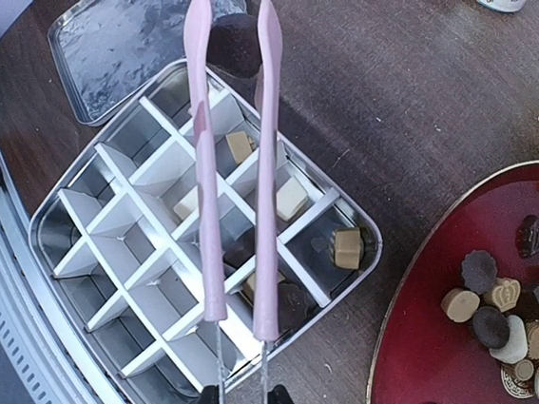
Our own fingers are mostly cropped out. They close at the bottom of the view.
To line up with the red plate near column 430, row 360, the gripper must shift right.
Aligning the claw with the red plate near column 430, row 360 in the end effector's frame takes 0.134 metres right and 0.077 metres down.
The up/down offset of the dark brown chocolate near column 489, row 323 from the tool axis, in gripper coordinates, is 0.040 metres down.
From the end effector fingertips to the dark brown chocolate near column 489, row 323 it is 0.183 metres.
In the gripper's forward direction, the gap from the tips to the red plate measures 0.072 metres.
